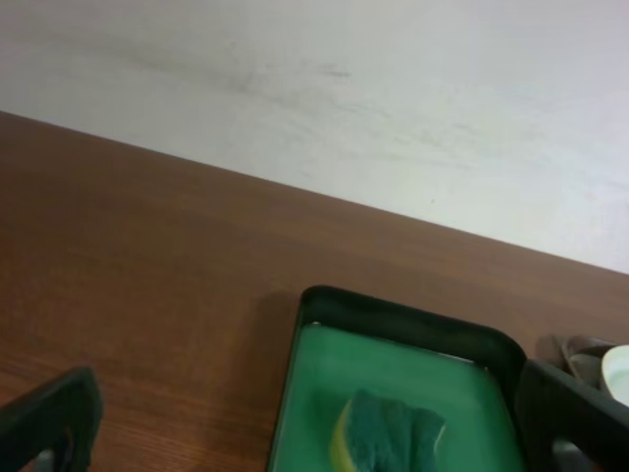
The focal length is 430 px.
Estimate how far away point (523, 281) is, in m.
0.551
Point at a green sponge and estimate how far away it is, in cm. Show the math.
Position in the image: (387, 433)
Edges: (336, 427), (436, 449)
Span in the image = √((436 - 336)² + (449 - 427)²) = 102 px
True span ≈ 6.3 cm
Depth = focal length × true span / span in the image = 430 × 6.3 / 102 = 26.6 cm
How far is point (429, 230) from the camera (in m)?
0.620
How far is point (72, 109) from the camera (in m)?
0.622
